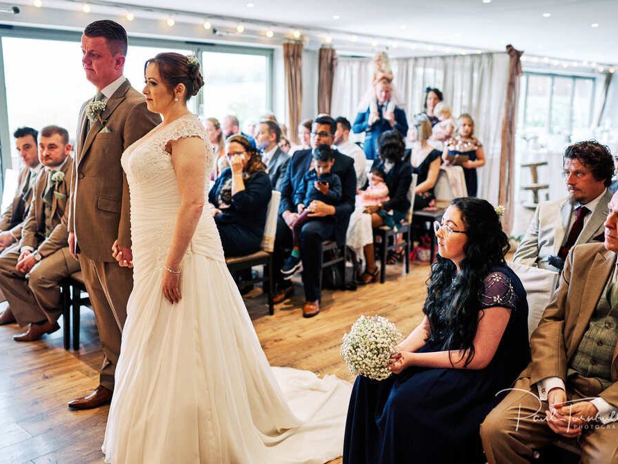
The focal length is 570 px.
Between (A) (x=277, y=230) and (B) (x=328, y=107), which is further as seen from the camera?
(B) (x=328, y=107)

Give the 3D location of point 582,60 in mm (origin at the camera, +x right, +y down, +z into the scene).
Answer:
(6638, -4172, 13838)

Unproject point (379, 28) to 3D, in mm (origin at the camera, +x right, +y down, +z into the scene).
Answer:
(1034, -2968, 8345)

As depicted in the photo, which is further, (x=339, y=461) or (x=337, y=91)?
(x=337, y=91)

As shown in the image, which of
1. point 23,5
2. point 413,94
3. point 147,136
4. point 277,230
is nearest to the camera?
point 147,136

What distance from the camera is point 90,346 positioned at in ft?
12.2

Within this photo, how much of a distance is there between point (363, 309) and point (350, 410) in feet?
7.69

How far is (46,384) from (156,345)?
4.26 feet

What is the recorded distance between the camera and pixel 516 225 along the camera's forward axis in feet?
26.1

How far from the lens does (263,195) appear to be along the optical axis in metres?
4.04

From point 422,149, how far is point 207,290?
13.6 feet

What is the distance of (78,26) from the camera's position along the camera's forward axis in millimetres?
6564

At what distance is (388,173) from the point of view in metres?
5.17

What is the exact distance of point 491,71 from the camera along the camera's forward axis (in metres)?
6.78

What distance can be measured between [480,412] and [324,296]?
2.97 m

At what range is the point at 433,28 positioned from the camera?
27.2ft

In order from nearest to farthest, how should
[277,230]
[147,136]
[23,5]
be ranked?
[147,136] → [277,230] → [23,5]

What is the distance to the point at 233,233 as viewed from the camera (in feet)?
13.1

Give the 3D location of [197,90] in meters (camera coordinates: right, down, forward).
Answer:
(-0.45, -0.57, 2.31)

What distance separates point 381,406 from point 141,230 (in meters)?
1.16

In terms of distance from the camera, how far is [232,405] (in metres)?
2.27

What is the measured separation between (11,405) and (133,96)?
170 centimetres
